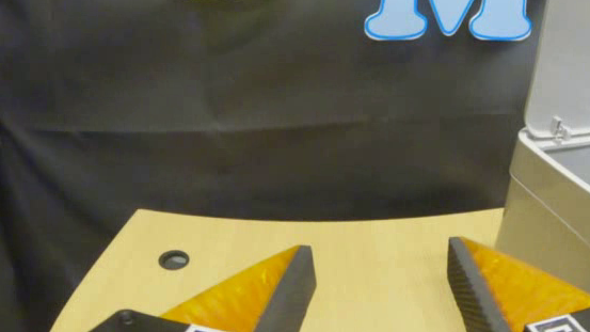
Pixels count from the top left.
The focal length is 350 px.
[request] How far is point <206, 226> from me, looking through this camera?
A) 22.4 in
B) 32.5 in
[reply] A
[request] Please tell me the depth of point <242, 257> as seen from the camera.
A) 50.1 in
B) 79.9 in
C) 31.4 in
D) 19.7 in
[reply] D
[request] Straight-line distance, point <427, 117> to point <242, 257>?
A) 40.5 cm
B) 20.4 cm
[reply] A
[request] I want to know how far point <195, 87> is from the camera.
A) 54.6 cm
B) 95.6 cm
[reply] A
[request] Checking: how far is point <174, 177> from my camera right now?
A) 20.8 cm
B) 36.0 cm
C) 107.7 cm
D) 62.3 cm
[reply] D
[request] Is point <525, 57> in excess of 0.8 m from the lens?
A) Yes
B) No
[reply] B
